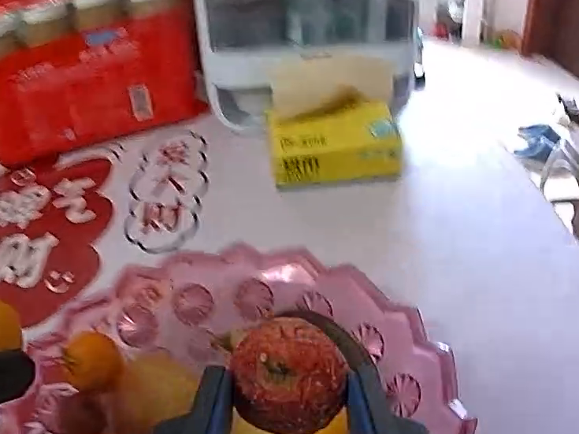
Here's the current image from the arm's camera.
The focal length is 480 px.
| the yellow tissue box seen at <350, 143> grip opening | 7.5 cm |
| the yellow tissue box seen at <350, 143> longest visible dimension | 13.2 cm |
